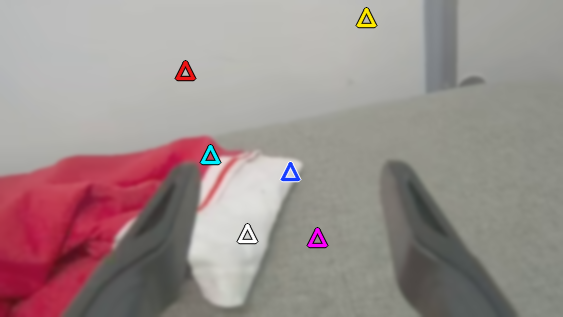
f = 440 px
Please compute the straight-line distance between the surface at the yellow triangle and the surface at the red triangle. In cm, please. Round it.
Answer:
approximately 23 centimetres
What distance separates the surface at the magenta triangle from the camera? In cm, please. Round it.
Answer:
approximately 27 centimetres
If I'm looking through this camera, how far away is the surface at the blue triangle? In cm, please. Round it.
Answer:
approximately 31 centimetres
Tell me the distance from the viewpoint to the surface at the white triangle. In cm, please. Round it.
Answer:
approximately 25 centimetres
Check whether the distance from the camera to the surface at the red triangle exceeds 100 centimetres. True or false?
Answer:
false
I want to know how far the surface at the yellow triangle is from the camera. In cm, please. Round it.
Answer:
approximately 52 centimetres
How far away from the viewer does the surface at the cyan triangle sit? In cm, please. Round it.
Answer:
approximately 32 centimetres
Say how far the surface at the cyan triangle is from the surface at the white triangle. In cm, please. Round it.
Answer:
approximately 9 centimetres
